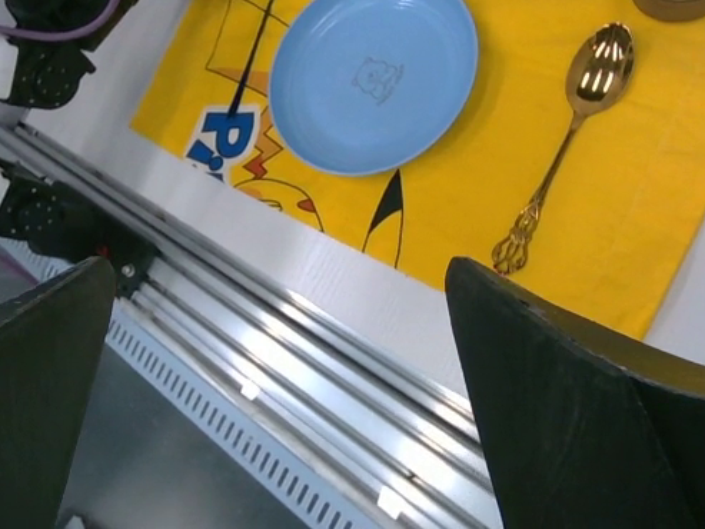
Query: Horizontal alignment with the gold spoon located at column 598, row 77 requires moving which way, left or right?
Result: Right, judging by the image.
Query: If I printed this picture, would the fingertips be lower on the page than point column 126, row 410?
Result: No.
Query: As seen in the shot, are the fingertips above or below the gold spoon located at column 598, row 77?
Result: The fingertips appear below the gold spoon located at column 598, row 77 in the shot.
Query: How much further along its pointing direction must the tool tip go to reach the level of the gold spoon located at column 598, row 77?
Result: Close to 24.6 cm.
